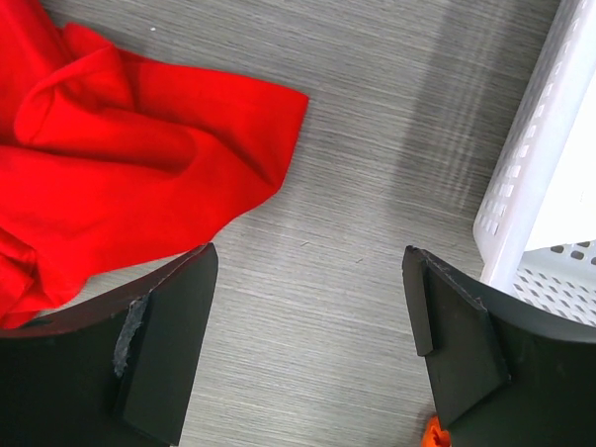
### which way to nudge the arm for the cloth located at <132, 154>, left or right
Left

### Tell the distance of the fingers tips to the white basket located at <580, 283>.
Approx. 21.6 cm

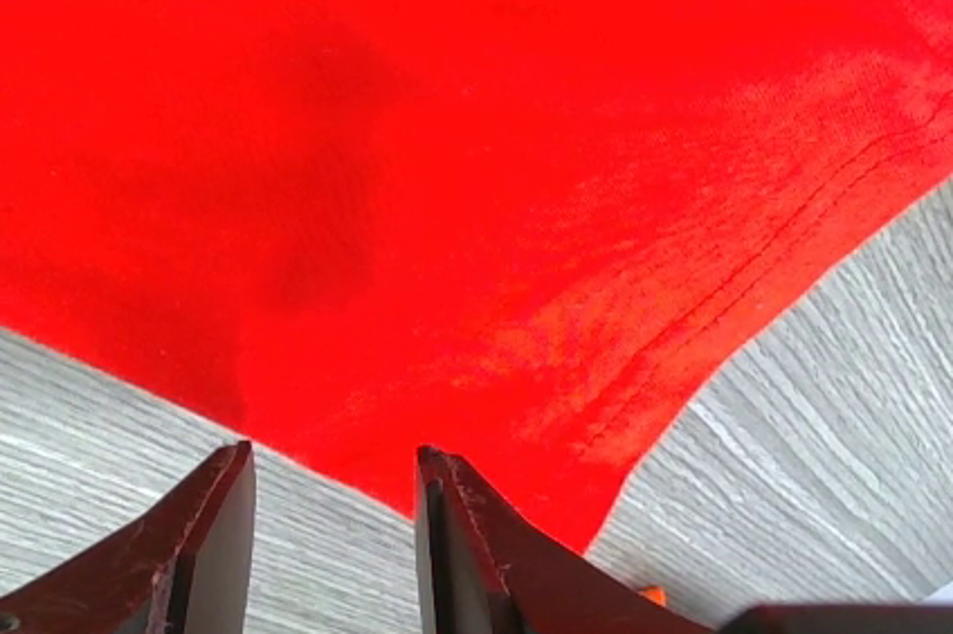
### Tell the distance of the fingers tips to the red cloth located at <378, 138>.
Approx. 5.4 cm

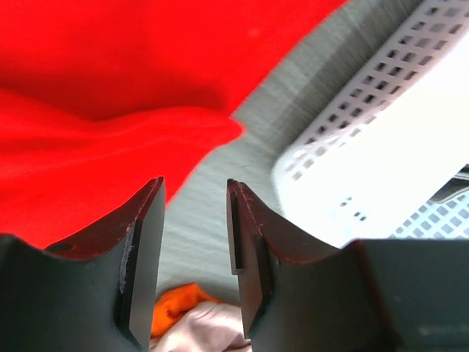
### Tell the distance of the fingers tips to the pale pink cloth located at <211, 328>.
Approx. 19.3 cm

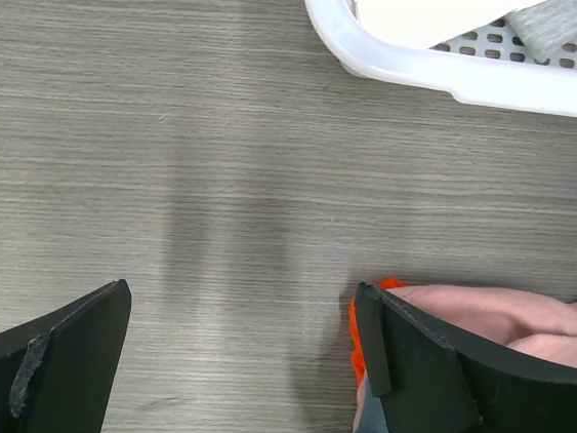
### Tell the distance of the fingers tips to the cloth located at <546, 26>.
Approx. 24.0 cm

